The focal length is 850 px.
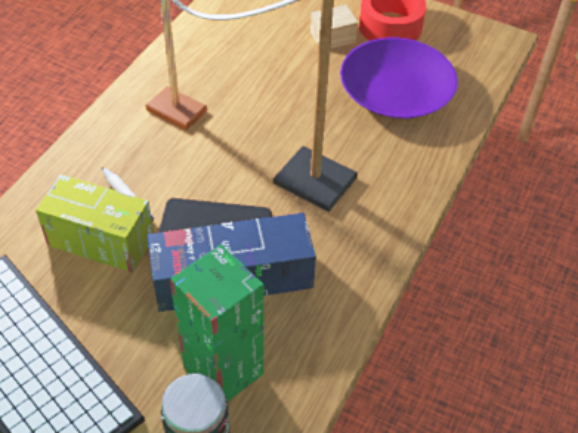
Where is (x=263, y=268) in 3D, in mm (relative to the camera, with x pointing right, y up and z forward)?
(-30, -62, 1024)

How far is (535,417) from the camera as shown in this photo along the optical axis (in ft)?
5.467

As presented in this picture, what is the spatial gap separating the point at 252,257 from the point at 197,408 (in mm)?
227

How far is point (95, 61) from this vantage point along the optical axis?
90.14 inches

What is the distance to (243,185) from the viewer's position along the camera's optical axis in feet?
3.893

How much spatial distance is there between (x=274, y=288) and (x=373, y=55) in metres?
0.466

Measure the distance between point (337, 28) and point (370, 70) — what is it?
8.6 cm

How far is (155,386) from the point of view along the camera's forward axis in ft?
3.249

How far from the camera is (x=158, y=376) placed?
99.9 cm

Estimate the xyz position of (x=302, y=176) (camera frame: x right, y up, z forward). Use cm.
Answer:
(1.8, 5.5, 117.9)

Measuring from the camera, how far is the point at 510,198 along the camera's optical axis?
2.017m

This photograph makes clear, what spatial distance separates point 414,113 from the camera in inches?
50.09

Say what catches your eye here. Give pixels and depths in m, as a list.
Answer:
- box (95, 222): 1.046 m
- keyboard (28, 373): 0.979 m
- jar (195, 424): 0.842 m

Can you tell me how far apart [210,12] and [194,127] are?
0.889ft

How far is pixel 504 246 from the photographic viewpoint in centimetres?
192.9
